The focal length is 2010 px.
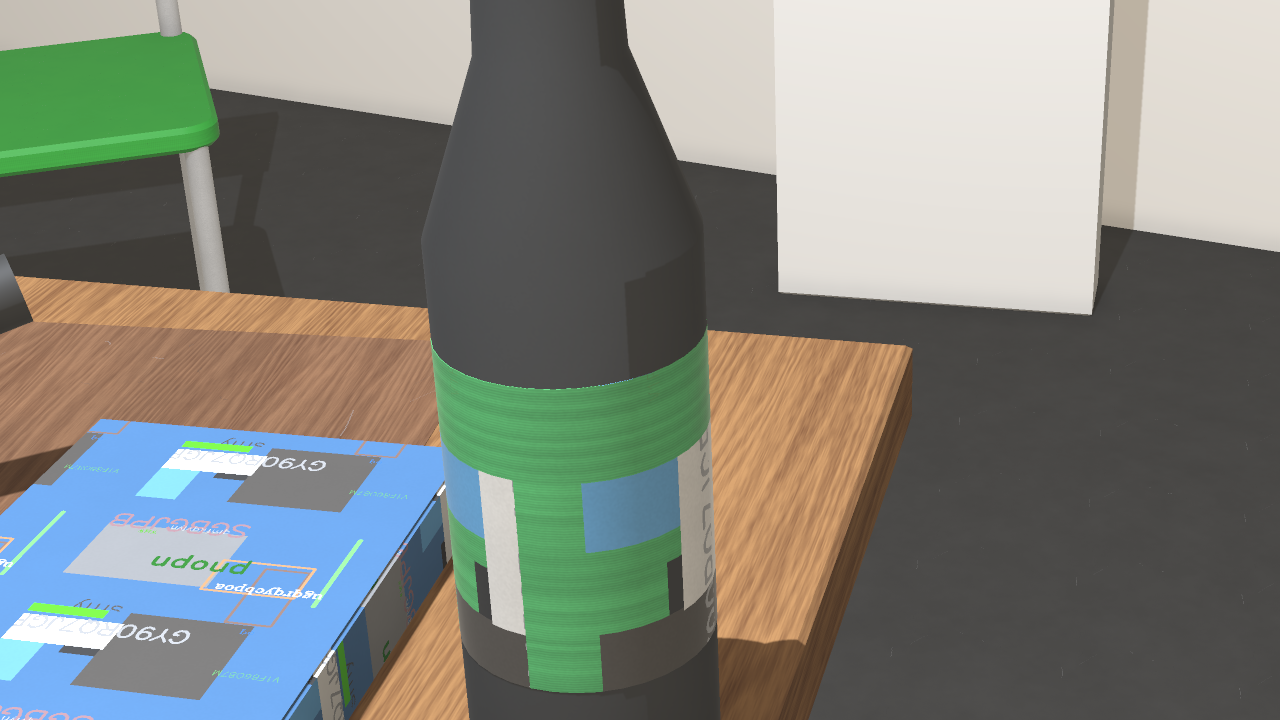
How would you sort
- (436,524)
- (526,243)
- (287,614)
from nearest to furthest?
(526,243)
(287,614)
(436,524)

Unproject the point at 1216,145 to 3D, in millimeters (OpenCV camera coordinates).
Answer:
(849, -316, 2951)

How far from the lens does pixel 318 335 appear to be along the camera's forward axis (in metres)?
0.711

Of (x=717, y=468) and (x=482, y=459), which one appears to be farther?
(x=717, y=468)

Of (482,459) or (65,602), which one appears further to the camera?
(65,602)

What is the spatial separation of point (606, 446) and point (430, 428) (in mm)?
236

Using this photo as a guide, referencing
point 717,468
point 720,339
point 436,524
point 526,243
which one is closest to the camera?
point 526,243

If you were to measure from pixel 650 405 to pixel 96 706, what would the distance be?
0.160 metres

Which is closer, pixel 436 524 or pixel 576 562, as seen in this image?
pixel 576 562

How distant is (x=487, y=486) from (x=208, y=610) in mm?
120

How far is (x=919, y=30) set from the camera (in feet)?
8.813

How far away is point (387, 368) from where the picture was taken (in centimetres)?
68.5

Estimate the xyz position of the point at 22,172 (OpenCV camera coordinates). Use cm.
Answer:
(-69.5, -21.1, 225.6)

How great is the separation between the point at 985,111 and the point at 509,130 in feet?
7.817

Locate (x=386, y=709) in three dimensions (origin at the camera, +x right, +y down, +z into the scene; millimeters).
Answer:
(-64, 88, 507)

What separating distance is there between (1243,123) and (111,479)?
2.587 m

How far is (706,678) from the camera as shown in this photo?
0.460 meters

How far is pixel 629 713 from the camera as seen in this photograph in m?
0.446

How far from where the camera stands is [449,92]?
142.73 inches

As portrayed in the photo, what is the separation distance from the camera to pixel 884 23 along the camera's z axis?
269.5 centimetres

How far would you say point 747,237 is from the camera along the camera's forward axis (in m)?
3.113

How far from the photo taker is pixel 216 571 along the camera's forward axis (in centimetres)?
52.6

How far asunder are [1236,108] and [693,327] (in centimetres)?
265.9
